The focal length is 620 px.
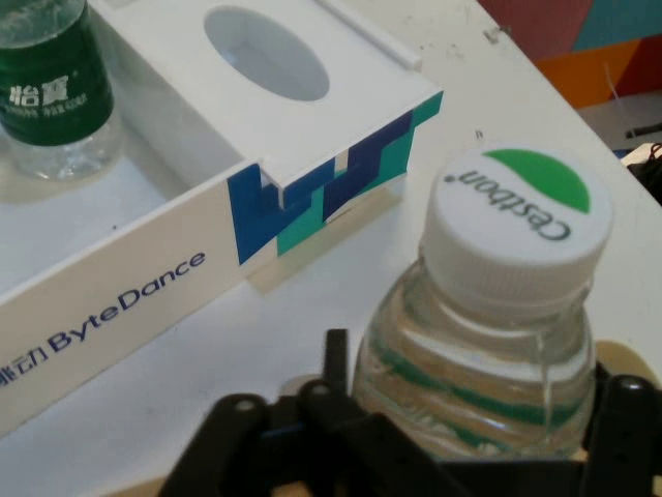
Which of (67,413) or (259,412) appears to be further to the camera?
(67,413)

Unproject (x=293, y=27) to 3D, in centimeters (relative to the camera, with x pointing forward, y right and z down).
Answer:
(32.5, -2.0, -11.4)

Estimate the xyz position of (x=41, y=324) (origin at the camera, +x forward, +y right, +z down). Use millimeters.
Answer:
(243, -111, 30)

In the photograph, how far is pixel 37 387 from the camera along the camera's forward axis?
0.880ft

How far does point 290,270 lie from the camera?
330 millimetres

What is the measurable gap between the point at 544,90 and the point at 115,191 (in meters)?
0.279

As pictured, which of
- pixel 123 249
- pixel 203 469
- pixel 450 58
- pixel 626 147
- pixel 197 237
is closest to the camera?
pixel 203 469

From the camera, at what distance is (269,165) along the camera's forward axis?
269 mm

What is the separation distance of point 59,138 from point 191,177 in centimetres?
6.8

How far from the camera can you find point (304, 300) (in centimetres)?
32.0

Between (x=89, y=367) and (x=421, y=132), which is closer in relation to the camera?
(x=89, y=367)

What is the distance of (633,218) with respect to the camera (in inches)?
13.97

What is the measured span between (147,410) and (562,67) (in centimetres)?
103.8

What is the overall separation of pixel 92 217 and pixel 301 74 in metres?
0.139

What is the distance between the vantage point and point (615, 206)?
36.0cm

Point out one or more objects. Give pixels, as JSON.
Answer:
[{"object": "bottle", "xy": [495, 311]}]

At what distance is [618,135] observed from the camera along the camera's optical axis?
47.42 inches

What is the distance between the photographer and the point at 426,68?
1.403 feet
